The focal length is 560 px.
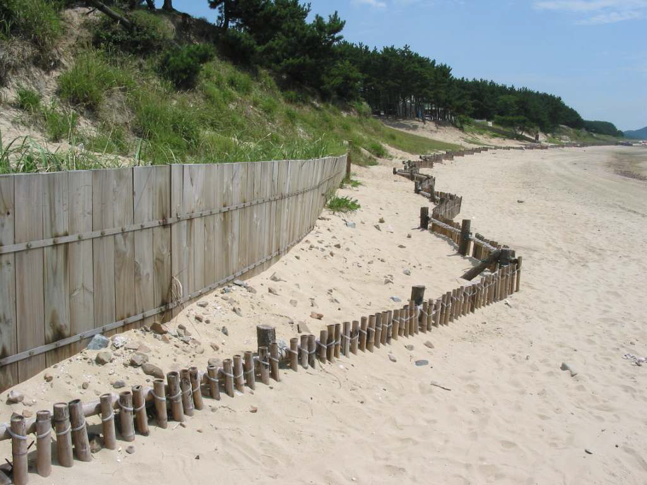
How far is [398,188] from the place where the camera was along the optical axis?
1839cm

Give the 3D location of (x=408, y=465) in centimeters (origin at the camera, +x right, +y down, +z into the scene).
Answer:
(62, 162, 407)

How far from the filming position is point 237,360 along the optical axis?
4422 millimetres

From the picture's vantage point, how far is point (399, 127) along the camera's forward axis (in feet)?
195

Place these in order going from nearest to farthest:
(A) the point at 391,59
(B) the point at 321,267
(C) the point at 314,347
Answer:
1. (C) the point at 314,347
2. (B) the point at 321,267
3. (A) the point at 391,59

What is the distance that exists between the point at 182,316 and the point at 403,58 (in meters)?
64.0

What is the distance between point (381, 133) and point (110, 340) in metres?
31.0

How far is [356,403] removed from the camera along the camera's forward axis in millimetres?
4836

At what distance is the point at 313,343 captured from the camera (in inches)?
203

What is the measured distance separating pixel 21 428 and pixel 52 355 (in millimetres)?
1059

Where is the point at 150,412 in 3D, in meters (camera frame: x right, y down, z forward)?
(-1.19, 1.18, 3.87)

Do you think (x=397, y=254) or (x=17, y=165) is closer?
(x=17, y=165)

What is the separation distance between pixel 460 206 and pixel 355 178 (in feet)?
12.2

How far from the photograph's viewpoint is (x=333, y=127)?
83.9 ft

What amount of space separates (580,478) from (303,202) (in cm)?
566

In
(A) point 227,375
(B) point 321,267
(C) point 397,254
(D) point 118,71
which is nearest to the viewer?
(A) point 227,375

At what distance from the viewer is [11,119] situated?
31.7 feet

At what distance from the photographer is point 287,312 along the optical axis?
6301 millimetres

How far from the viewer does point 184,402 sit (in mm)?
4008

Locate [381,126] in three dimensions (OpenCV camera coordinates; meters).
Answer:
(3.67, -7.37, 35.59)

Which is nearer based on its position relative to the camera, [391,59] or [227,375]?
[227,375]

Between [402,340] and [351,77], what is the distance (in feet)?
93.6

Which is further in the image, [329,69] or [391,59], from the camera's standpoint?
[391,59]
